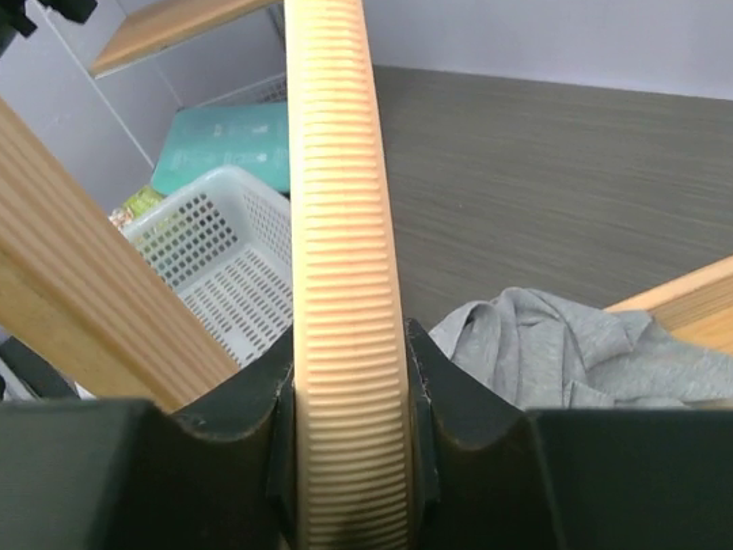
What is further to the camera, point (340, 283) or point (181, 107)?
point (181, 107)

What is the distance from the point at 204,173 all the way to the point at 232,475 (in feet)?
2.154

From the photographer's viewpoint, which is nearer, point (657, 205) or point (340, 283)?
point (340, 283)

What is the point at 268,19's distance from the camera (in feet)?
3.209

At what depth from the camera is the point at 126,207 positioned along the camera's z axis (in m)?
0.793

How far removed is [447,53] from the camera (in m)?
0.845

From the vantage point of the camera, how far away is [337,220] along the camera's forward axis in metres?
0.094

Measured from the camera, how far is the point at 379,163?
0.098 m

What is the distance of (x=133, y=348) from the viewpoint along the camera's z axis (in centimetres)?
14.8

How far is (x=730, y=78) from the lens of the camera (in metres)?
0.610

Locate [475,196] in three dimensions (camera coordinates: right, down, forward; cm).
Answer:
(13.3, -9.6, 64.4)

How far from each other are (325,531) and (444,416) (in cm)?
2.7

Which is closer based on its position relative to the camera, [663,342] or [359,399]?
[359,399]

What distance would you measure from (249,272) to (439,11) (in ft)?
1.606

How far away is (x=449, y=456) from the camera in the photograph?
0.063m

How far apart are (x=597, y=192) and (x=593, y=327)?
248 mm

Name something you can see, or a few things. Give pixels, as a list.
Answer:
- bare hanger (342, 143)

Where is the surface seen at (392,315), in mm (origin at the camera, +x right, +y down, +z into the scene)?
(5, 7, 94)
